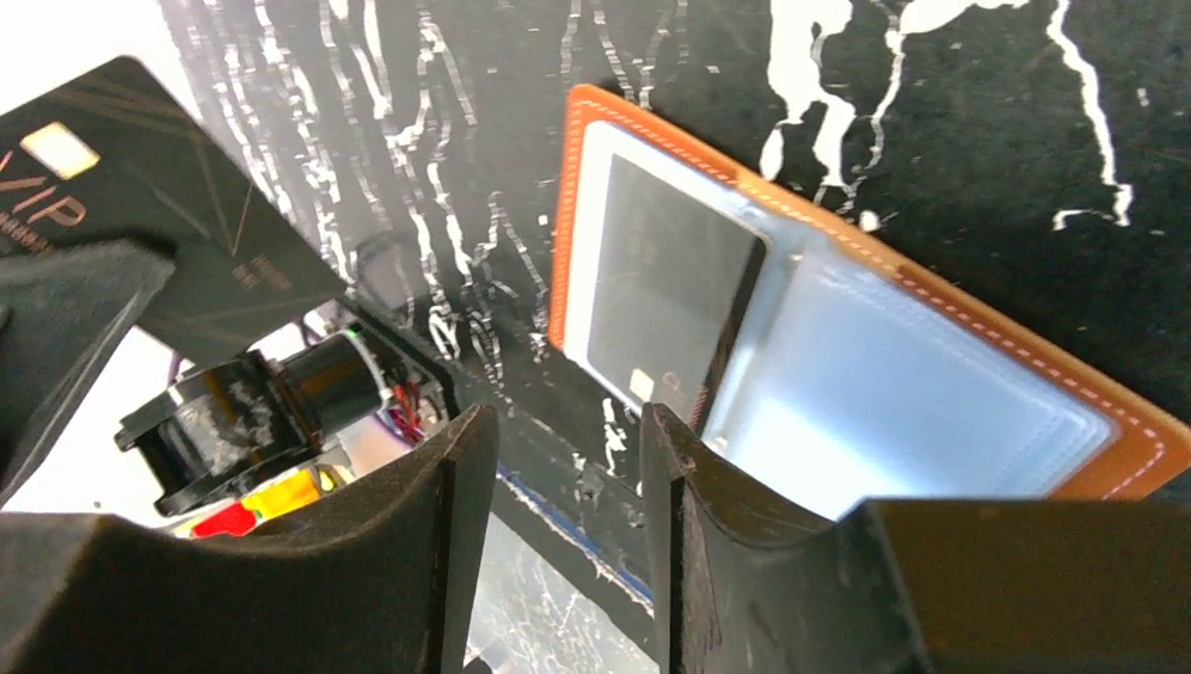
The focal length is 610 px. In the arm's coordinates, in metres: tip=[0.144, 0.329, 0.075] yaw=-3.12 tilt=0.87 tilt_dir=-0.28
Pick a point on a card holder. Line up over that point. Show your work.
Card holder: at (895, 393)
Spot straight below the gripper: (693, 336)
Offset right in the picture ≈ 0.055 m
Offset up in the picture ≈ 0.014 m, after correcting for the viewing angle (in raw pixels, the point is below the landing spot)
Picture right, in the arm's axes = (cos(yaw), sin(yaw)) = (cos(-3.12), sin(-3.12)) = (-1.000, -0.022)
Picture up, in the arm's axes = (-sin(yaw), cos(yaw)) = (0.022, -1.000)
Move = offset right · picture right + offset up · picture up = 0.055 · (-1.000, -0.022) + 0.014 · (0.022, -1.000) = (-0.055, -0.015) m
New position = tip + move = (0.144, 0.329) + (-0.055, -0.015) = (0.089, 0.314) m
Length of the move = √((-0.055)² + (-0.015)²) = 0.057 m
Lined up before the move (within 0.02 m)? 0.057 ≥ 0.02, so no
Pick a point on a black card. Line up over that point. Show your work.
Black card: at (117, 172)
Spot straight below the gripper: (693, 336)
Offset right in the picture ≈ -0.093 m
Offset up in the picture ≈ 0.051 m
Picture right, in the arm's axes = (cos(yaw), sin(yaw)) = (cos(-3.12), sin(-3.12)) = (-1.000, -0.022)
Picture up, in the arm's axes = (-sin(yaw), cos(yaw)) = (0.022, -1.000)
Move = offset right · picture right + offset up · picture up = -0.093 · (-1.000, -0.022) + 0.051 · (0.022, -1.000) = (0.094, -0.049) m
New position = tip + move = (0.144, 0.329) + (0.094, -0.049) = (0.238, 0.280) m
Length of the move = √(0.094² + (-0.049)²) = 0.106 m
Lined up before the move (within 0.02 m)? 0.106 ≥ 0.02, so no
